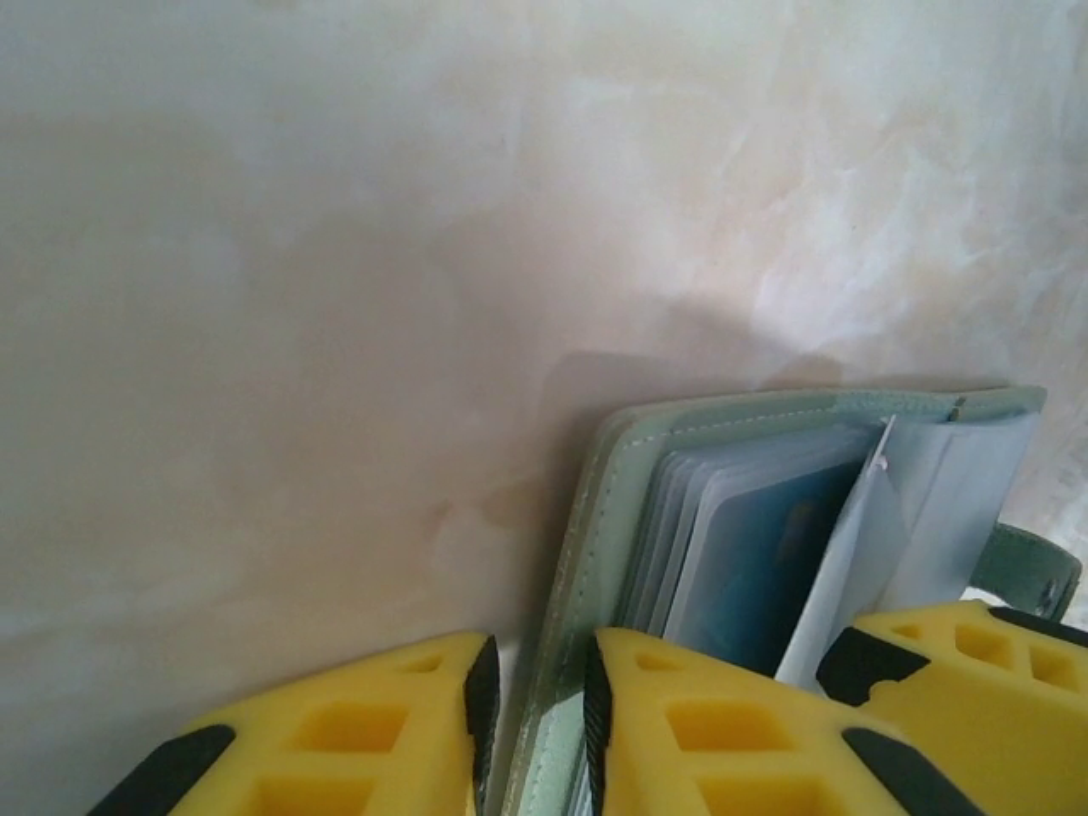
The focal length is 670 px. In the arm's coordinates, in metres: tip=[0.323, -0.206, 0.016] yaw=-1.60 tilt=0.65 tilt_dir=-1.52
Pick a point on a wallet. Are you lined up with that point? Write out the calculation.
Wallet: at (889, 476)
Spot straight below the gripper: (538, 657)
Offset right in the picture ~ 0.093 m
Offset up in the picture ~ 0.000 m
Picture right, in the arm's axes = (cos(yaw), sin(yaw)) = (cos(-1.60), sin(-1.60)) = (-0.029, -1.000)
Picture up, in the arm's axes = (-sin(yaw), cos(yaw)) = (1.000, -0.029)
Move = offset right * picture right + offset up * picture up = 0.093 * (-0.029, -1.000) + 0.000 * (1.000, -0.029) = (-0.003, -0.093) m
Goal = tip + move = (0.323, -0.206) + (-0.003, -0.093) = (0.320, -0.299) m
Distance to move = sqrt((-0.003)**2 + (-0.093)**2) = 0.093 m
Lined up (within 0.02 m)? 0.093 >= 0.02, so no
